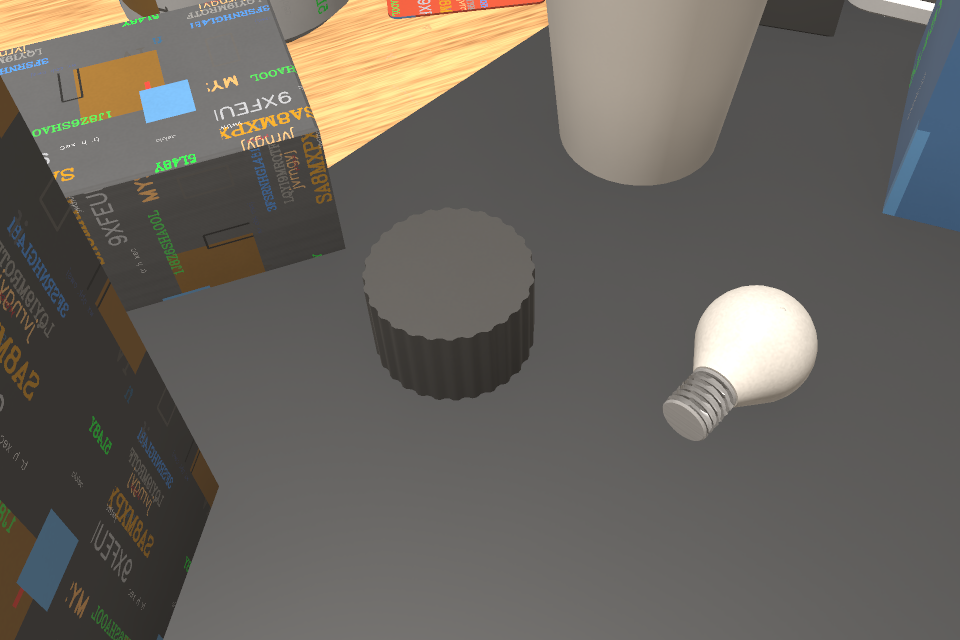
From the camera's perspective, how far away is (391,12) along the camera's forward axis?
334 millimetres

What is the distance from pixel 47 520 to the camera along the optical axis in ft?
0.51

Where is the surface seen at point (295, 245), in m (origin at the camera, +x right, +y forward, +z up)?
(-0.048, 0.260, 0.020)

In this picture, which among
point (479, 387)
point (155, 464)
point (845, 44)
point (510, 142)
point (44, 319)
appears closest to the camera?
point (44, 319)

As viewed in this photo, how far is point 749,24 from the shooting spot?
9.41 inches

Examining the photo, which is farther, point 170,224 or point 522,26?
point 522,26

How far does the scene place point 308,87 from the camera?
0.31 m

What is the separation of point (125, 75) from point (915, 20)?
0.786ft

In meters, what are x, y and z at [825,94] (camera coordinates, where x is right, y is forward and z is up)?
(0.104, 0.298, 0.068)

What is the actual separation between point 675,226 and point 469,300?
0.07 metres

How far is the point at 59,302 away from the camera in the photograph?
0.498 ft

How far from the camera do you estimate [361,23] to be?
333 mm

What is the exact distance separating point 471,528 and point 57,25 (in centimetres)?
23.8

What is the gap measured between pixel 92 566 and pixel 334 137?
163 mm

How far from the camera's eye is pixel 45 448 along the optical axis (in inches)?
6.00

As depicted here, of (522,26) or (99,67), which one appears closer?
(99,67)

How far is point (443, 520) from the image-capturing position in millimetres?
219
